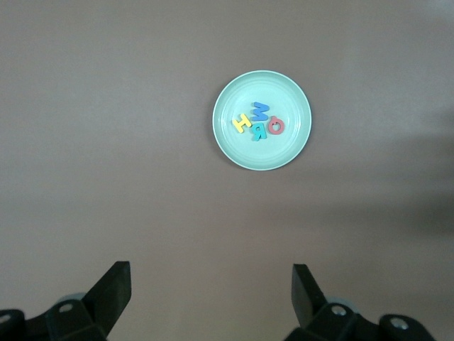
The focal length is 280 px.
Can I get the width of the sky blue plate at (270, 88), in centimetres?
Probably around 19.9 cm.
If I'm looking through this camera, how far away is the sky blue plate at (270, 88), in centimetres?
The sky blue plate at (270, 88) sits about 56.4 cm away.
